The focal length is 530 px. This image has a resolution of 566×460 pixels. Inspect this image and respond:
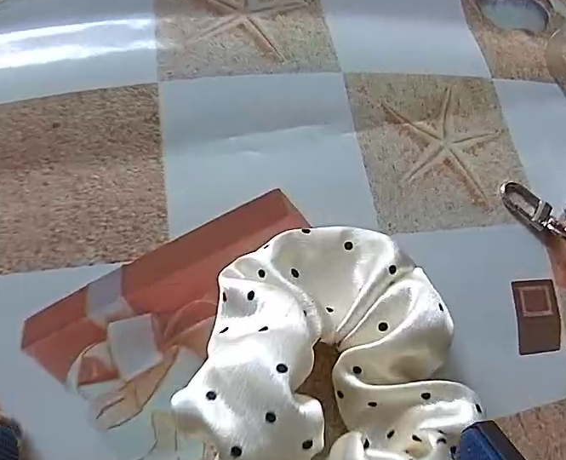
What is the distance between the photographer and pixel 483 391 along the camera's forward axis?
0.514ft

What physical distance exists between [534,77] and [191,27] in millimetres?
146

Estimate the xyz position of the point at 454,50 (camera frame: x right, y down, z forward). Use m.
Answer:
(0.072, -0.075, 0.202)

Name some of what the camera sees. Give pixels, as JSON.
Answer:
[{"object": "satin polka-dot scrunchie", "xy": [332, 397]}]

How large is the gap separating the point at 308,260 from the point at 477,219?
6.8cm

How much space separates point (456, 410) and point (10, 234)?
0.141 m

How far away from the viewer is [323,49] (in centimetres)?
19.1

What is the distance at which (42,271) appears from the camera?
0.488 feet

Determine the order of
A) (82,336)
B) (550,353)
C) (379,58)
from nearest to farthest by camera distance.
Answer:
(82,336), (550,353), (379,58)

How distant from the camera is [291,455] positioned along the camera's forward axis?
0.106 m

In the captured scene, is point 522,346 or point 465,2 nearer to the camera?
point 522,346

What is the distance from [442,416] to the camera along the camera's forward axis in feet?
0.400

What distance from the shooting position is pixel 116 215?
158 mm

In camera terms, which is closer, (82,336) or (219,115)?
(82,336)

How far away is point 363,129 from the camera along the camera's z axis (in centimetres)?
18.2

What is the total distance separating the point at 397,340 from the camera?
0.433 feet

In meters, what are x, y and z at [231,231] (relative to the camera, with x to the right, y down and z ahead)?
(-0.016, 0.000, 0.162)

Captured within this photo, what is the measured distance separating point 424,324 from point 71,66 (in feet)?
0.480
